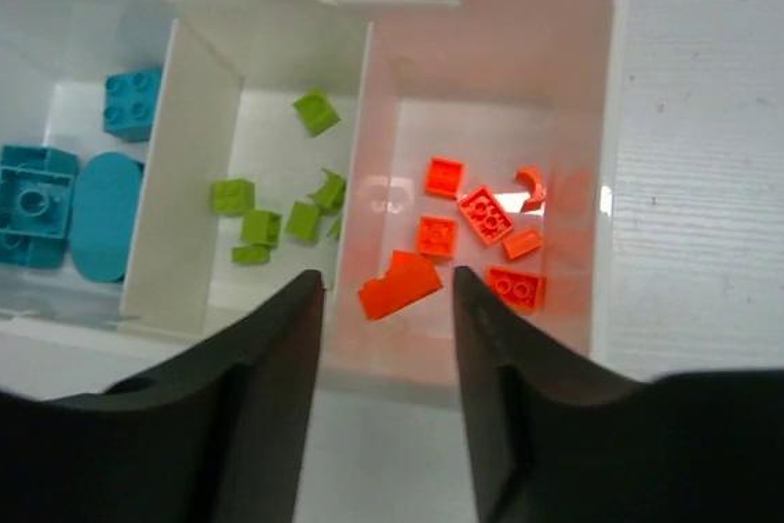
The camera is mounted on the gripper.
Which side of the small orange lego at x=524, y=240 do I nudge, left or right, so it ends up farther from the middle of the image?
Left
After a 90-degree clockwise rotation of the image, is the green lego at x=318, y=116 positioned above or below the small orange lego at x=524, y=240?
Above
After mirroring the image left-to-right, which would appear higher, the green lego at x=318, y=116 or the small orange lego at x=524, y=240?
The green lego
